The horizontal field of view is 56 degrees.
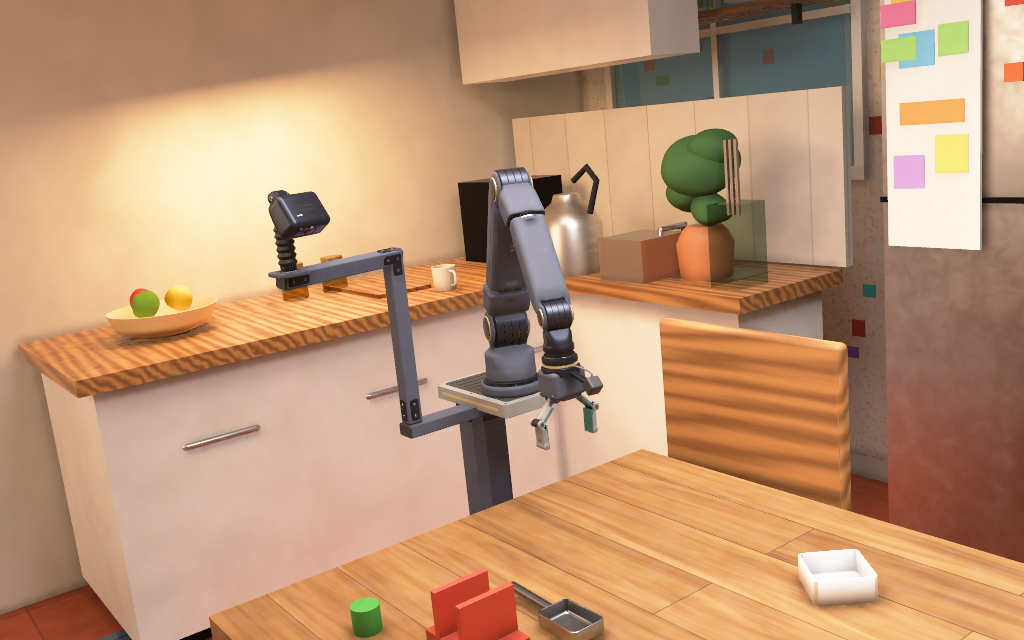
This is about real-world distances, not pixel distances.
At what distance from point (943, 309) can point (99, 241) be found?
2.835 m

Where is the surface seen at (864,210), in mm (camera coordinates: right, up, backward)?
(1347, 419, -3667)

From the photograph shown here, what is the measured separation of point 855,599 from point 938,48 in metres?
1.604

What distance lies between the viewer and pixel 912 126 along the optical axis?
257.5cm

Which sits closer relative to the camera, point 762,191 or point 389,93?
point 762,191

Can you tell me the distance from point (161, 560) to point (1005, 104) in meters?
2.696

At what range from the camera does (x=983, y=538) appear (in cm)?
267.7

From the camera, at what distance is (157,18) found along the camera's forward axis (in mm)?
3536

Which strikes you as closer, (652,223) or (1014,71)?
(1014,71)

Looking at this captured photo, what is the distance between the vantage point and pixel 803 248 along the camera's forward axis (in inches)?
130.83

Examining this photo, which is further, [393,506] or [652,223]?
[652,223]

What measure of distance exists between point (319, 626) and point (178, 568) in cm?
158.8

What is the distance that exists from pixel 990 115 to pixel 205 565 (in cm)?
260.8

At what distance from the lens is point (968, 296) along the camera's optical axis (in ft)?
8.436

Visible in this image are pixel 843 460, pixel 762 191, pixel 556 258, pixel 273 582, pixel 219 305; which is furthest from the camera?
pixel 219 305

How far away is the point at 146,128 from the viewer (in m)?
3.554

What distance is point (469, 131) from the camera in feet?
14.477

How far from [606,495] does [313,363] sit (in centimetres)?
146.8

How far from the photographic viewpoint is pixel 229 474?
305.0 cm

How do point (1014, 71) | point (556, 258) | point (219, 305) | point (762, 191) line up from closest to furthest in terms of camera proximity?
1. point (556, 258)
2. point (1014, 71)
3. point (762, 191)
4. point (219, 305)

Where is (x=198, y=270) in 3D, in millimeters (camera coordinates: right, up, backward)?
(-1218, 192, -3727)

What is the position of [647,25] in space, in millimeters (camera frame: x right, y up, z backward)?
(470, 1022, -3329)

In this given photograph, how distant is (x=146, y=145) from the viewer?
3.560 metres
